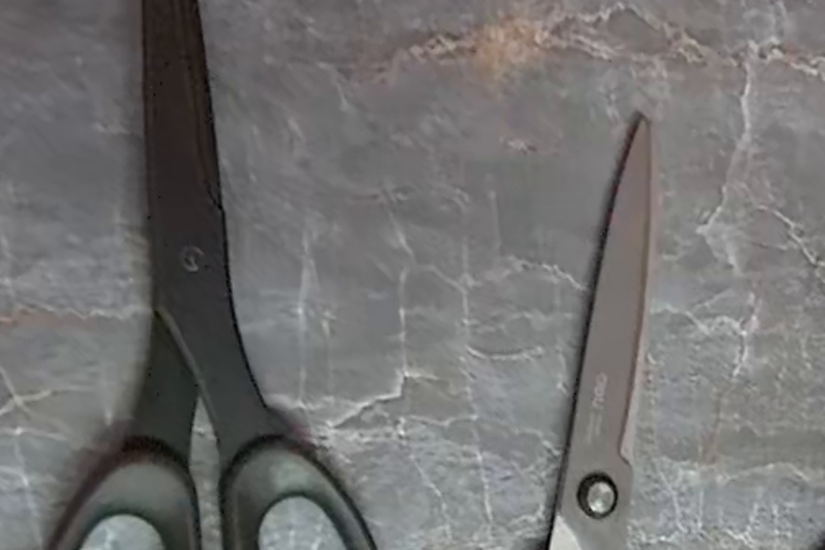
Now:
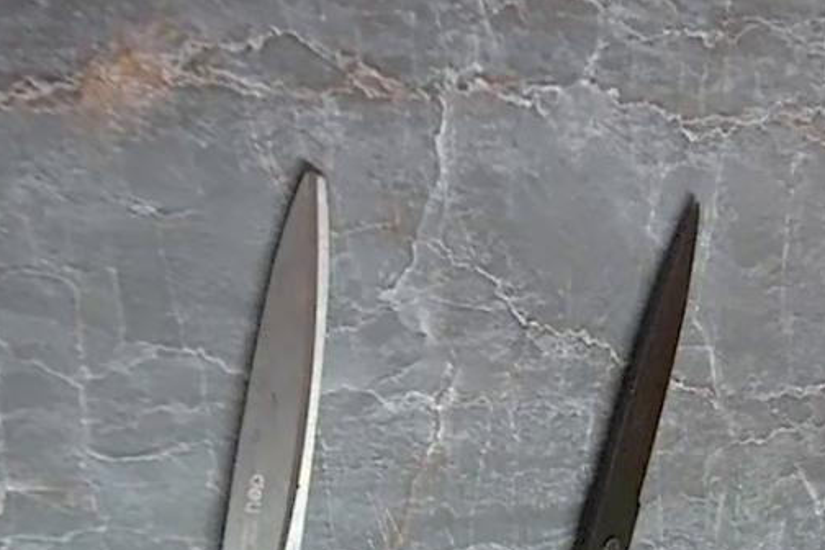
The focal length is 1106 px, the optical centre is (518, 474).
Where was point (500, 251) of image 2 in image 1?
[793, 197]
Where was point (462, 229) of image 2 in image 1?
[762, 176]
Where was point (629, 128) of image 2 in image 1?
out of view
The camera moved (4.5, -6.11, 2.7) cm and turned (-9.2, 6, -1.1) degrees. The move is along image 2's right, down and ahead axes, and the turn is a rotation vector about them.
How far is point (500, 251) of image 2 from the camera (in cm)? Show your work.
Same point in image 1: (793, 197)
Lens distortion: small, but non-square pixels can throw off triangulation
Estimated depth ≈ 23.6 cm
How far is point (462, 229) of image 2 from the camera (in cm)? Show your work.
Same point in image 1: (762, 176)
Lens distortion: small, but non-square pixels can throw off triangulation
Estimated depth ≈ 23.1 cm
